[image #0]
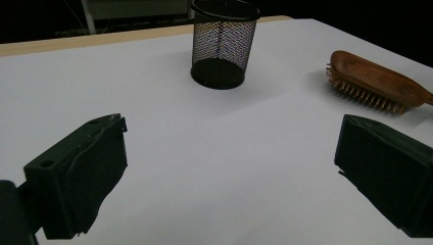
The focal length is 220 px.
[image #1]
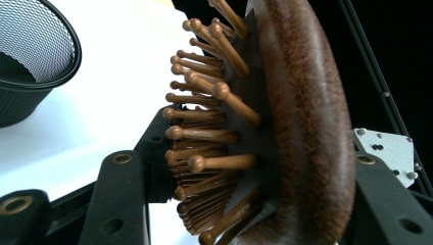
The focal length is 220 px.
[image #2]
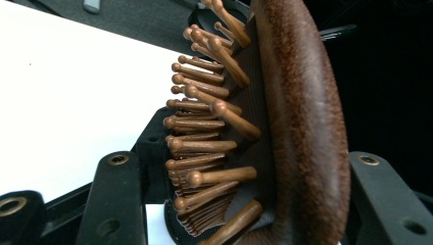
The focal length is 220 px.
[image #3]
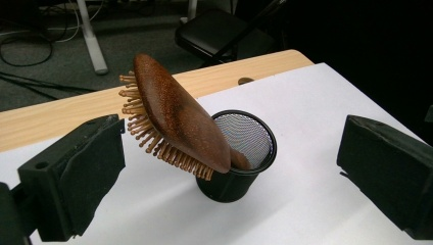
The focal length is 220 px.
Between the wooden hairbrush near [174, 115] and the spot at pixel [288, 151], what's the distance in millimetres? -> 297 millimetres
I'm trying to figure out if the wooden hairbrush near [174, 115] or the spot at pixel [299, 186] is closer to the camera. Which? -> the wooden hairbrush near [174, 115]
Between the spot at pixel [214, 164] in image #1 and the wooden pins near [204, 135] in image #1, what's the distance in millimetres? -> 17 millimetres
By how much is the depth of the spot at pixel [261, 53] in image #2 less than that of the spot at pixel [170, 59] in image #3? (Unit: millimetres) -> 1462 millimetres
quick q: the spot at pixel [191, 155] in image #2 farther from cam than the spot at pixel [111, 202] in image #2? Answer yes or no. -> yes
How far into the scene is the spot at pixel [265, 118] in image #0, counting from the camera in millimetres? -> 279 millimetres
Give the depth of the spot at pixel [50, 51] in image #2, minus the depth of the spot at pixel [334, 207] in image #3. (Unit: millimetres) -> -84 millimetres
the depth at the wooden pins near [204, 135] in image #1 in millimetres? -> 84 millimetres
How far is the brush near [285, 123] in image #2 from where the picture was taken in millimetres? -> 56 millimetres
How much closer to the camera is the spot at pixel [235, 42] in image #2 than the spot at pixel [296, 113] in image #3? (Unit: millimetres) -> 366 millimetres
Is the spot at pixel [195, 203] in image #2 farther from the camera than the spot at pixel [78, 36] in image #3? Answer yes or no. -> no
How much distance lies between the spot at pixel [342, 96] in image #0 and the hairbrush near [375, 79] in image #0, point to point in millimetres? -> 49 millimetres
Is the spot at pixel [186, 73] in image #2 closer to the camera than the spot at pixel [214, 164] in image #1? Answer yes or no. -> no
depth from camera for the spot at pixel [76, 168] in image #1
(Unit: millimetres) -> 248 millimetres
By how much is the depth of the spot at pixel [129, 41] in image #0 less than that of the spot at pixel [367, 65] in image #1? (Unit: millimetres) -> 664 millimetres
